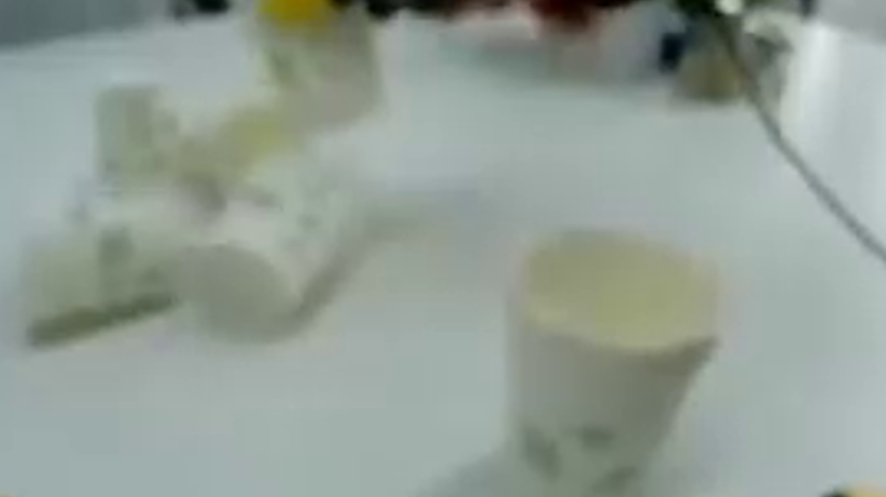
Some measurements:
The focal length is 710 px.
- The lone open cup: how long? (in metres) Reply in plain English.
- In real life, the lone open cup is about 0.090m long.
